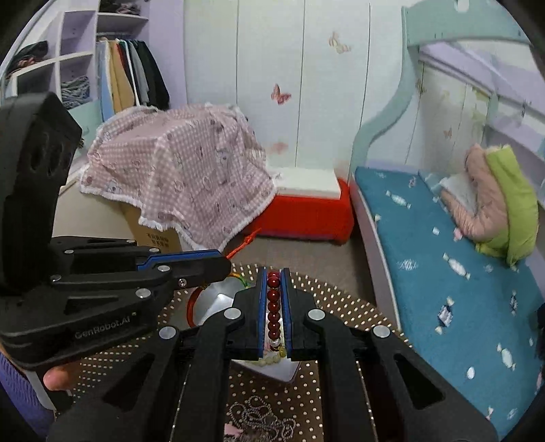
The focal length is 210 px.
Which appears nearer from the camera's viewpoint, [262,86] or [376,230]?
[376,230]

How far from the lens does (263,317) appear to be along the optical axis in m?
0.079

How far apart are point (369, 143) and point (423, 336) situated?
116.4 centimetres

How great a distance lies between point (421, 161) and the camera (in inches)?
47.28

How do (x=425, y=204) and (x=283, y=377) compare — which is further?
(x=425, y=204)

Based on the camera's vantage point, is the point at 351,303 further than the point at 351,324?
Yes

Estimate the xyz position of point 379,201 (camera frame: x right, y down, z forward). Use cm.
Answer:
(56.2, -10.4, 99.7)

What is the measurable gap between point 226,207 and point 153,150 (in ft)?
1.733

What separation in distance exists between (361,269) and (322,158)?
0.770 m

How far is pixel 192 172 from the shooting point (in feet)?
2.588

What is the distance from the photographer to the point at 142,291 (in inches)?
2.74

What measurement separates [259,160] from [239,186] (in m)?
0.186

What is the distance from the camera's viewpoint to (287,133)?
127.6 centimetres

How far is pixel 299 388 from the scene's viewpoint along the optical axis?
0.185 meters

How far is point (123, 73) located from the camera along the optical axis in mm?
672

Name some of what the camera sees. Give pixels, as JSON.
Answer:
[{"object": "beaded bracelet", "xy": [273, 306]}]

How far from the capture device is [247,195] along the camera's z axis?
45.23 inches

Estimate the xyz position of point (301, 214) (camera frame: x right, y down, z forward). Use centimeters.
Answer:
(17.0, -4.3, 121.2)
